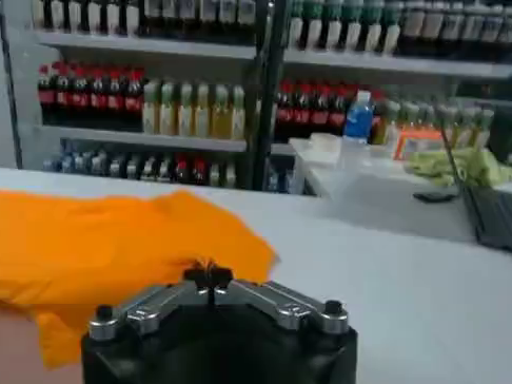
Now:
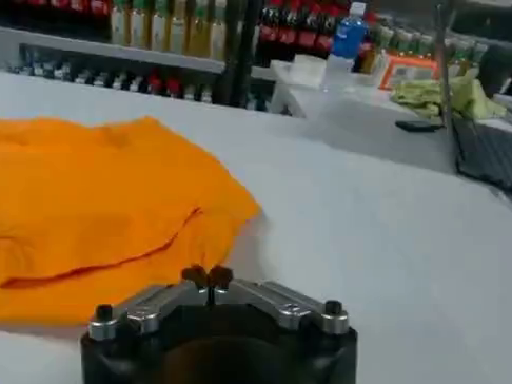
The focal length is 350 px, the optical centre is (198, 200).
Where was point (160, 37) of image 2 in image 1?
[186, 124]
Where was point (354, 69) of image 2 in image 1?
[368, 142]
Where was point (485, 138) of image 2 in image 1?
[502, 205]
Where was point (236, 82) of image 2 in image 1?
[258, 160]
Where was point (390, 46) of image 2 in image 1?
[399, 118]
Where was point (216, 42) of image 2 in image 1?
[237, 125]
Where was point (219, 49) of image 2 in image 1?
[240, 130]
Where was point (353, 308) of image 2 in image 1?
out of view
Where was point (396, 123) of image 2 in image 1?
[414, 195]
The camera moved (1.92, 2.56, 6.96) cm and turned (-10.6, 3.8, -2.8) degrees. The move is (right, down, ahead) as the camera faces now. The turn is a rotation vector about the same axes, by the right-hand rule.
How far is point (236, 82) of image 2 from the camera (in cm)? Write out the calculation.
In image 1: (258, 160)
Lens distortion: small
Corrected for the turn = (258, 160) rotated by (10.6, -3.8, 2.8) degrees = (240, 95)
Parallax in y = 95 − 82 = 13 px
Pixels from centre = 95 − 200 = -105 px
Depth = (focal length × move down − pixels from centre × move ahead) / parallax = (350 × 2.56 − (-105) × 6.96) / 13 = (896 − (-730.8)) / 13 = 1626.8 / 13 = 125.1 cm
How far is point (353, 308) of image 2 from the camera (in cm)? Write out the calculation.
In image 1: out of view, so can't triangulate
Depth by eye ≈ 27.8 cm
